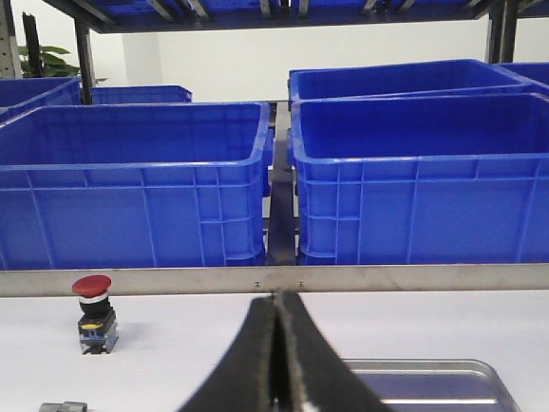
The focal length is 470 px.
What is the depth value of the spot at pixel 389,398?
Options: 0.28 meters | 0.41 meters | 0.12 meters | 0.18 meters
0.41 meters
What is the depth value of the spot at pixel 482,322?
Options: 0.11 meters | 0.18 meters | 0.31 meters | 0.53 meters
0.53 meters
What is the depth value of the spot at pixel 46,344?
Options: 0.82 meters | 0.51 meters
0.51 meters
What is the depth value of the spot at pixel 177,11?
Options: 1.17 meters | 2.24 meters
2.24 meters
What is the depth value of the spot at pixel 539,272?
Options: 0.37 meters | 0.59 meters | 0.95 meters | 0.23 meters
0.59 meters
